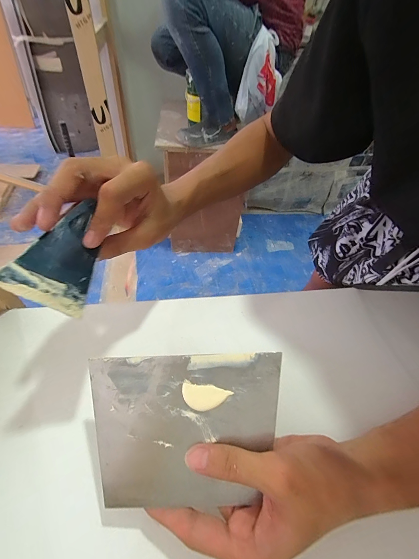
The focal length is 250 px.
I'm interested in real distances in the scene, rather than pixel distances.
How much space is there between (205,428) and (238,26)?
1.159 metres

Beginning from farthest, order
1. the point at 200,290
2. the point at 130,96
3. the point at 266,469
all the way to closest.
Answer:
the point at 130,96
the point at 200,290
the point at 266,469

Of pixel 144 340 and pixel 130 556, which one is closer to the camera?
pixel 130 556

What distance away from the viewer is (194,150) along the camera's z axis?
3.611 ft

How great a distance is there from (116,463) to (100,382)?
57 millimetres

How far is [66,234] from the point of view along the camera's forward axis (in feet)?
0.643

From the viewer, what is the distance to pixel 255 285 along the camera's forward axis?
143.8cm

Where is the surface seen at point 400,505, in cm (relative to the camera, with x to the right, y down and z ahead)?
(13.0, 15.3, 17.3)

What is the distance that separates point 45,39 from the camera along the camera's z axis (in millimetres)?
1824

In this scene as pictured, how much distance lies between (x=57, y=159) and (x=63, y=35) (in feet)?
2.898

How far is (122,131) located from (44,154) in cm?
110.6

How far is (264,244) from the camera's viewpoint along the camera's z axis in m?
1.686

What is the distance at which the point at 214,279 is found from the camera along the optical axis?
1.452 m

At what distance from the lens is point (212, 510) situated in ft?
0.575

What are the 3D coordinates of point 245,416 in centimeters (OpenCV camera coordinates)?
(2.6, 10.0, 18.6)

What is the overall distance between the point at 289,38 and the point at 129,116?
1228mm

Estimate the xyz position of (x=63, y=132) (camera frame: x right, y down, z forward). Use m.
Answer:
(-0.701, -0.709, 1.223)

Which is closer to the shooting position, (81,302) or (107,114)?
(81,302)

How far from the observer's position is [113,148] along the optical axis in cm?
112.6

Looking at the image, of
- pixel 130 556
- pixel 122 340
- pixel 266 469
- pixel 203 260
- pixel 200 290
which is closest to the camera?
pixel 266 469

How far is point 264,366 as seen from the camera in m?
0.192

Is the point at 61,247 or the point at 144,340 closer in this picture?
the point at 61,247

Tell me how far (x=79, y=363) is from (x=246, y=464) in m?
0.184
